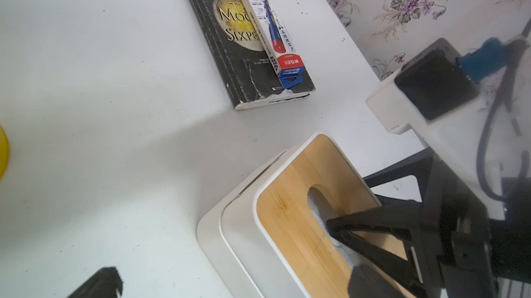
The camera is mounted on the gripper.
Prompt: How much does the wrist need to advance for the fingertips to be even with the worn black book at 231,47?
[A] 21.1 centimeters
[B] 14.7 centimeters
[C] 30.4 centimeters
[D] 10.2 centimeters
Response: [C] 30.4 centimeters

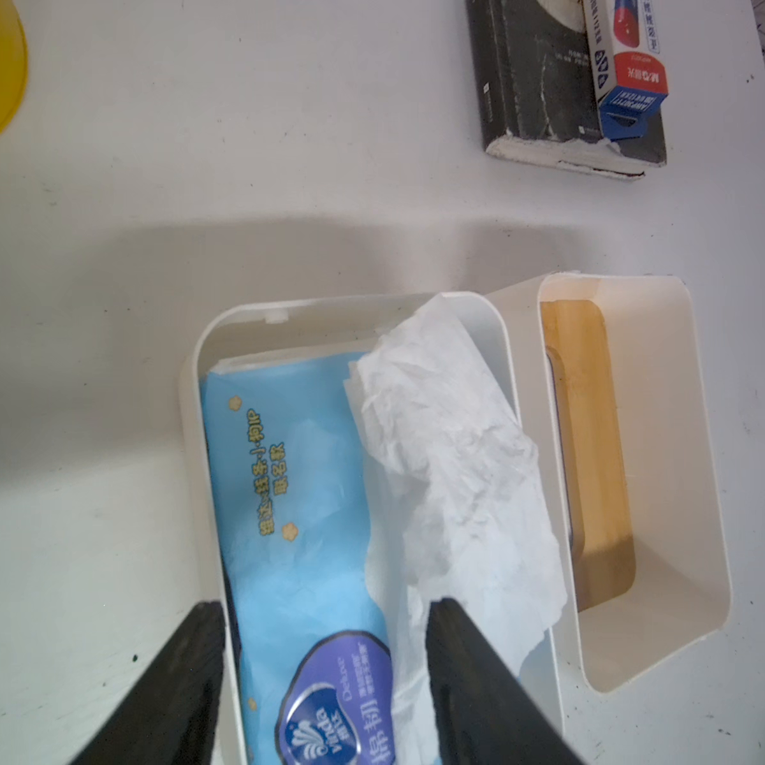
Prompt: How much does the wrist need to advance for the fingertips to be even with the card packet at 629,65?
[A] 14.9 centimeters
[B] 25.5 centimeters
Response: [B] 25.5 centimeters

